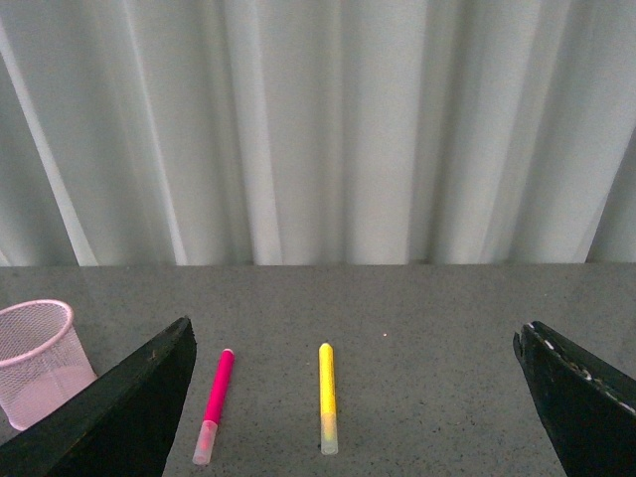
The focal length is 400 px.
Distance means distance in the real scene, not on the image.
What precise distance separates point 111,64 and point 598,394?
0.636 m

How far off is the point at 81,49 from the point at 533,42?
1.866ft

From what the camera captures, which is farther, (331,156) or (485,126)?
(331,156)

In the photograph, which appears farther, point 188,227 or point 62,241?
point 62,241

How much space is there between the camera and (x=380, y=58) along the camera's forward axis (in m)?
0.491

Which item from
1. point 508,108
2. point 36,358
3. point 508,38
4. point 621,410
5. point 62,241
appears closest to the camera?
point 621,410

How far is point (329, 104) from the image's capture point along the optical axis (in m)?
0.560

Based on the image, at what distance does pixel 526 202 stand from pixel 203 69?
53.8 cm

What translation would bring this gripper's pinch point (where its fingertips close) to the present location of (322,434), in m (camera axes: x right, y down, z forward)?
(-0.004, 0.160, 0.275)

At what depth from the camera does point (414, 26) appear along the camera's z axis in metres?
0.457

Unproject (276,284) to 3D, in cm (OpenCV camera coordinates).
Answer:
(-6.3, 6.2, 59.7)

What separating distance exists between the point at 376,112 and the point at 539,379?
0.484m

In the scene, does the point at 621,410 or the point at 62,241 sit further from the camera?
the point at 62,241

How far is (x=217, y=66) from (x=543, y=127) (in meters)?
0.477

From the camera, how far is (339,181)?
625 mm

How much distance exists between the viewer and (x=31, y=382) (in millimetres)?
348

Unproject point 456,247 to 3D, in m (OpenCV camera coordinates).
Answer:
(0.226, 0.008, 0.647)

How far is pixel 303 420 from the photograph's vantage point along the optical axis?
393mm

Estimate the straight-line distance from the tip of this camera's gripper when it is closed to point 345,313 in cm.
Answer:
44.2

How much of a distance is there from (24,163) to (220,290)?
0.362m

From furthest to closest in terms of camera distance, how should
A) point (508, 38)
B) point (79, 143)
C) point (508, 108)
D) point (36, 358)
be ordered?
1. point (79, 143)
2. point (508, 108)
3. point (508, 38)
4. point (36, 358)

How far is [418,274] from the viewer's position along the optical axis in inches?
24.21

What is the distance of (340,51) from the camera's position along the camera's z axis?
0.525 m

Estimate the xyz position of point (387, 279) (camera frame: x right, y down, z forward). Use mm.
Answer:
(104, 56, 605)

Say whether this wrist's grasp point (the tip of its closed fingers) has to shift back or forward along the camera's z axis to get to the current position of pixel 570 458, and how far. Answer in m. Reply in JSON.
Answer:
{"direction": "back", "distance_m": 0.019}

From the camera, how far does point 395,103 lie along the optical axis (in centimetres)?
51.2

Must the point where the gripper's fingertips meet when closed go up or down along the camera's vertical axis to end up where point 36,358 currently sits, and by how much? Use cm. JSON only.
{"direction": "down", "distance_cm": 7.7}
